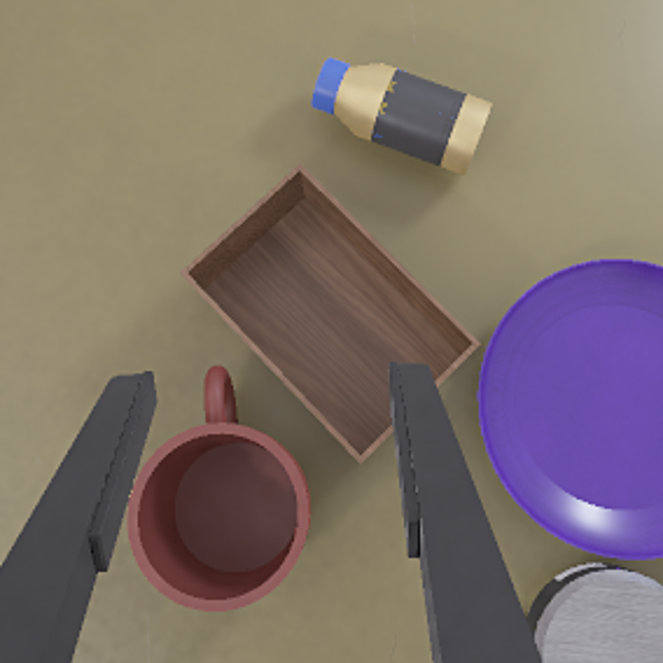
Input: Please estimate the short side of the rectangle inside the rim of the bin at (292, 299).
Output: ~8 centimetres
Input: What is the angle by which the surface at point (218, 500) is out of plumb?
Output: ~90 deg
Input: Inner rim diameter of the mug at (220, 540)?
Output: ~7 centimetres
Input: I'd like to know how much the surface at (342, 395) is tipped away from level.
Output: ~0 deg
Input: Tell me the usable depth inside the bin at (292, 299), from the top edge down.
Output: ~5 centimetres
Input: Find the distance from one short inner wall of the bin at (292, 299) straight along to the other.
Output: ~13 centimetres
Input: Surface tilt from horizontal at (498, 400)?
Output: ~32 deg
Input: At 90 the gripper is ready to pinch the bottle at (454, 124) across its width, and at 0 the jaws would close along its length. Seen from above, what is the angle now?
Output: ~23 deg
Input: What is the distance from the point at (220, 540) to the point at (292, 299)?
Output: ~13 centimetres
